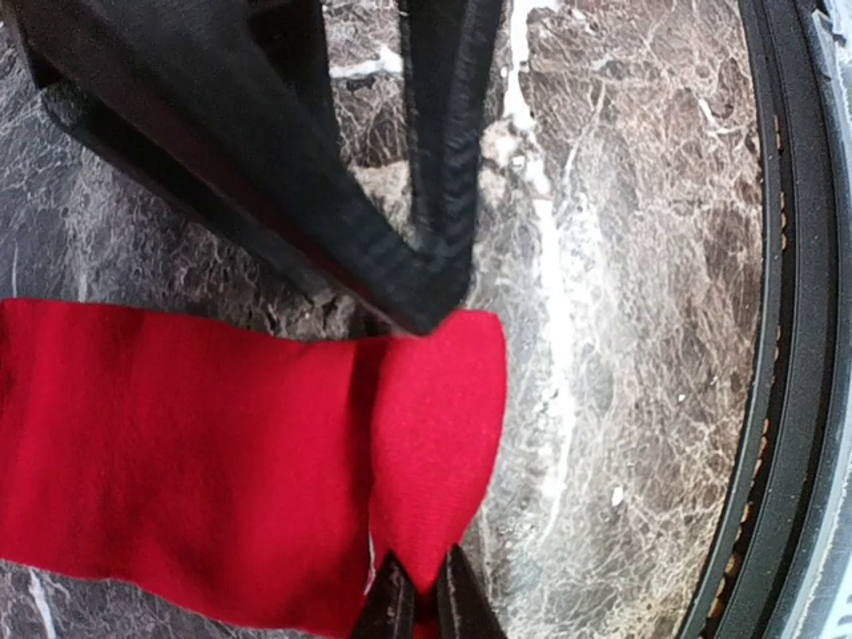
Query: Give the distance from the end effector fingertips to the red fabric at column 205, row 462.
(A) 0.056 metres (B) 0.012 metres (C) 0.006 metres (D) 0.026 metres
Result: A
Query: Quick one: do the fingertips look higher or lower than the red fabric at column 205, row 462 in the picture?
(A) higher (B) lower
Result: B
